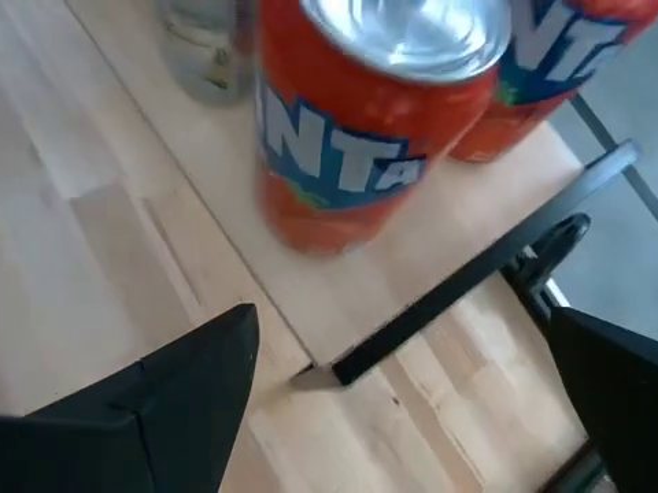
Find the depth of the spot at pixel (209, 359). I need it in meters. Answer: 0.081
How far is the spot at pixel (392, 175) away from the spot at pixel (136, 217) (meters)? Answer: 0.269
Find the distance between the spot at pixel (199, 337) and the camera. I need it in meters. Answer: 0.088
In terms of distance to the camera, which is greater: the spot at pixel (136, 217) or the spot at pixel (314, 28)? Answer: spot at pixel (136, 217)
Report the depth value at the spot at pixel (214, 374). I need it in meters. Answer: 0.083
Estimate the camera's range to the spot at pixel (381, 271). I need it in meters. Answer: 0.211
